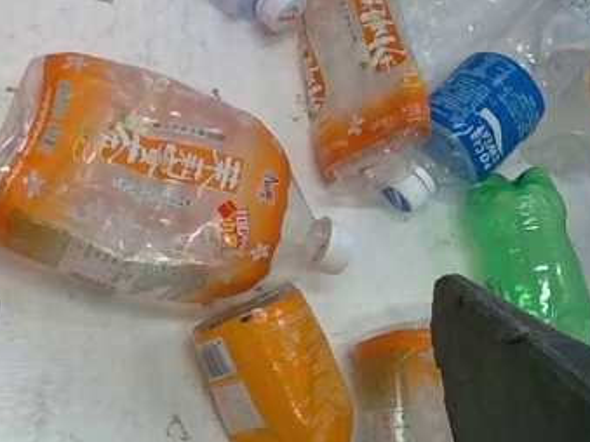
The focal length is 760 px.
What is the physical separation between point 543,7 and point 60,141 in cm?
36.5

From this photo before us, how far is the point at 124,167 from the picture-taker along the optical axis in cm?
36.9

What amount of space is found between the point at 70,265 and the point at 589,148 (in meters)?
0.38

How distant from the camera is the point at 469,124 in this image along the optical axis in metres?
0.48

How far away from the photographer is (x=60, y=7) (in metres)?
0.46

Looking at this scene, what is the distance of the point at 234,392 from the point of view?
382mm

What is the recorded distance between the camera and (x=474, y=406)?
0.13 metres

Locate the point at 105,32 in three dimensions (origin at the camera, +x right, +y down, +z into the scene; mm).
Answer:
(-121, -120, 467)

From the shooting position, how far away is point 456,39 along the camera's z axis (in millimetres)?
530

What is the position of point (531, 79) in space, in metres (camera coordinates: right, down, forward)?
(0.153, -0.093, 0.502)

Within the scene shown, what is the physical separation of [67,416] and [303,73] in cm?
27.2

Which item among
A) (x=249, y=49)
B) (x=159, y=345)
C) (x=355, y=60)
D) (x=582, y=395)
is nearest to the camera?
(x=582, y=395)

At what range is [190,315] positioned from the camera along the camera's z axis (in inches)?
16.69

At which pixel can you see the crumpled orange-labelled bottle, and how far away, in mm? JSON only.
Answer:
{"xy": [134, 183], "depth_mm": 369}

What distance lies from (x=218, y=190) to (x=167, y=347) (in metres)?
0.10

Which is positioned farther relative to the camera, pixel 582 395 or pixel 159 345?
pixel 159 345

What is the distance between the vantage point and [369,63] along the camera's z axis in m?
0.46

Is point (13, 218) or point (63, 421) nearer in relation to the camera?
point (13, 218)
